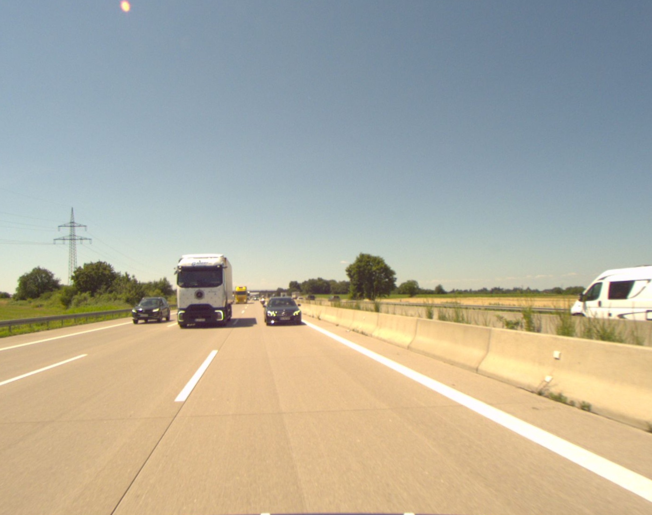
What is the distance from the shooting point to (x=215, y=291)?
68.8ft

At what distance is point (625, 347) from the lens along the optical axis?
7.56m

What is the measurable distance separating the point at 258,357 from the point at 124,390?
4245 mm

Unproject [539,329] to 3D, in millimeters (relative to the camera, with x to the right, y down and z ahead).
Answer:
(4668, 1677, 10278)

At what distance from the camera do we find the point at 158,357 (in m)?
11.1

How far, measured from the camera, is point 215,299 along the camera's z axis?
20.9 meters

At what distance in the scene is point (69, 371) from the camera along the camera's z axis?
29.7 feet

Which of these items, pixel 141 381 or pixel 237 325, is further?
pixel 237 325

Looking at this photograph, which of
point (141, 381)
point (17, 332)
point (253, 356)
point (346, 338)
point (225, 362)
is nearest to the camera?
point (141, 381)

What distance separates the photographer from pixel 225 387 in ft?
24.3

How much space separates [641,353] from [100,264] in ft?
267

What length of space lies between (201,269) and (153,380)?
44.6ft

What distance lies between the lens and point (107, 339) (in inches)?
646

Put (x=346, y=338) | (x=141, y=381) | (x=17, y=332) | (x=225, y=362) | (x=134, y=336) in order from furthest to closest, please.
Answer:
(x=17, y=332) → (x=134, y=336) → (x=346, y=338) → (x=225, y=362) → (x=141, y=381)

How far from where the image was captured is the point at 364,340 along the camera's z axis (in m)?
14.6

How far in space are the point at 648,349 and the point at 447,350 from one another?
10.7 ft

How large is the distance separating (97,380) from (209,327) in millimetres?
14235

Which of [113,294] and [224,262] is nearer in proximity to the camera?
[224,262]

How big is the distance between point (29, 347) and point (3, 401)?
32.2 ft

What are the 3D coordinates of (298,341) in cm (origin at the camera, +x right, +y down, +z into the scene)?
(-110, 295, 1467)

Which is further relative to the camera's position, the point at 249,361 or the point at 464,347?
the point at 249,361

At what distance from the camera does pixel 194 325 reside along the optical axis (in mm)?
20849

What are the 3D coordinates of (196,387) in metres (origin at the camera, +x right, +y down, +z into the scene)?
(-2.41, 2.38, 7.34)
